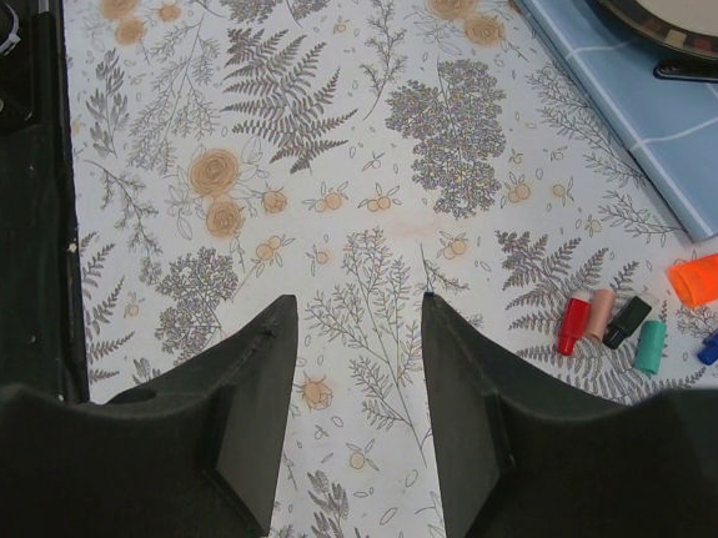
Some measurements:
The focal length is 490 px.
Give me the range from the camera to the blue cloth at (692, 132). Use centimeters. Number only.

33.1

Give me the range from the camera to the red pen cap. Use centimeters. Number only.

29.1

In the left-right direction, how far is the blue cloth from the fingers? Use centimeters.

22.5 right

